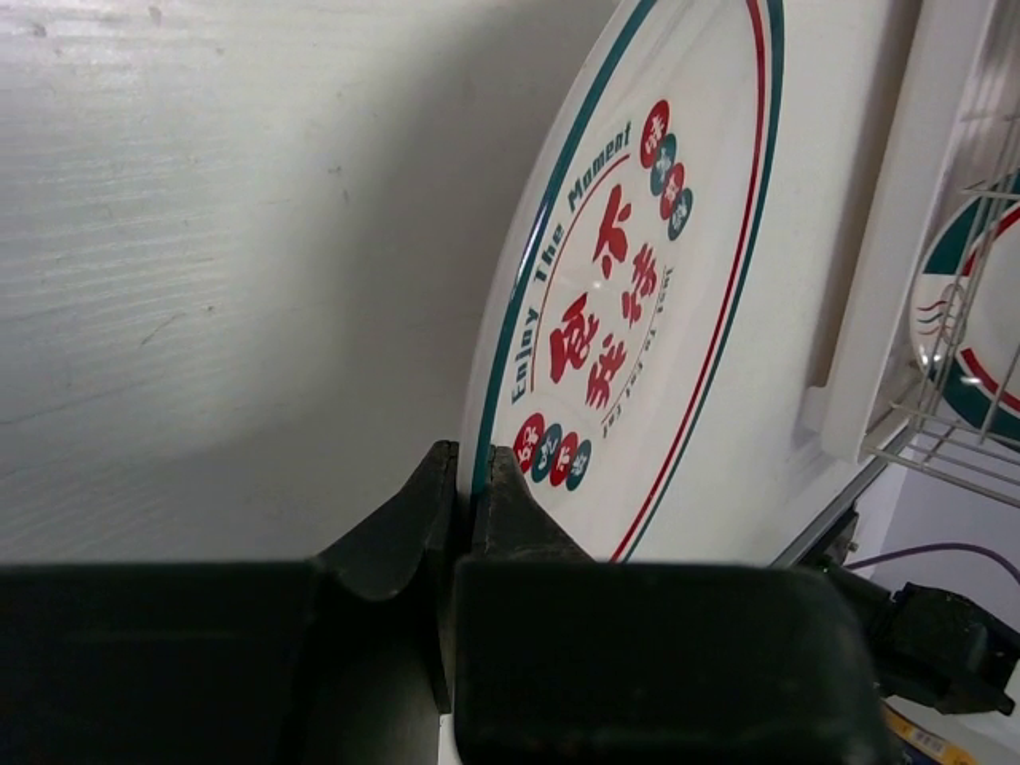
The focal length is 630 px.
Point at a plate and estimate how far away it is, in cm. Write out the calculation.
Location: (982, 359)
Opposite edges: (964, 206), (964, 418)
Apparent size = 418 - 206 = 212 px
Actual size: about 15.1 cm
Distance = focal length * actual size / apparent size = 630 * 15.1 / 212 = 44.9 cm
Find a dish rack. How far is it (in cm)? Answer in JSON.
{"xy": [953, 110], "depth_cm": 30.1}
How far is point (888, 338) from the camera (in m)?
0.348
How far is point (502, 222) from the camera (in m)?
0.180
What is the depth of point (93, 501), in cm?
12.8
